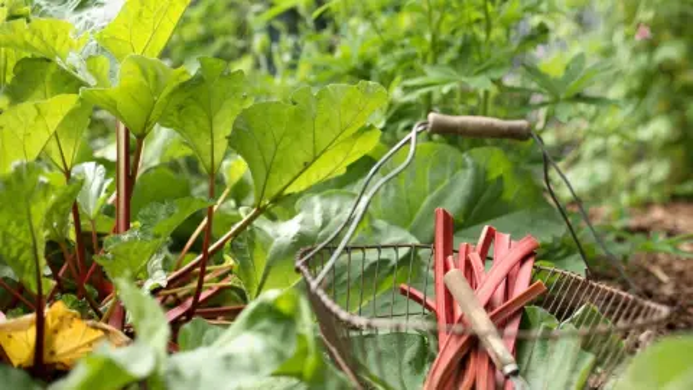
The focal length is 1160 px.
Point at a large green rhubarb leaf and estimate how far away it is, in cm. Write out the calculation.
Location: (464, 194)
Edges: (384, 185), (555, 211)
Size in pixels = sqrt((555 - 384)^2 + (211 - 185)^2) = 173 px
Physical size ≈ 23.2 cm
Distance = focal length * physical size / size in pixels = 1160 * 23.2 / 173 = 155.6 cm
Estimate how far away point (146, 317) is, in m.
0.930
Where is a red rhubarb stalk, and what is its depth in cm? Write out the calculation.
Location: (439, 272)
Edges: (439, 350), (442, 208)
Size in pixels = sqrt((442 - 439)^2 + (350 - 208)^2) = 142 px
Physical size ≈ 14.6 cm
Distance = focal length * physical size / size in pixels = 1160 * 14.6 / 142 = 119.3 cm
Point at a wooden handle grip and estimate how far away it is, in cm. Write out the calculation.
Location: (481, 322)
Edges: (449, 272), (513, 374)
Size in pixels = sqrt((513 - 449)^2 + (374 - 272)^2) = 120 px
Physical size ≈ 11.4 cm
Distance = focal length * physical size / size in pixels = 1160 * 11.4 / 120 = 110.2 cm
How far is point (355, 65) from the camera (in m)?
1.797
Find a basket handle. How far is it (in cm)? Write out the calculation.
Location: (478, 127)
Edges: (429, 123), (529, 130)
Size in pixels = sqrt((529 - 429)^2 + (130 - 123)^2) = 100 px
Physical size ≈ 10.6 cm
Distance = focal length * physical size / size in pixels = 1160 * 10.6 / 100 = 123.0 cm
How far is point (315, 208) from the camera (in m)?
1.315
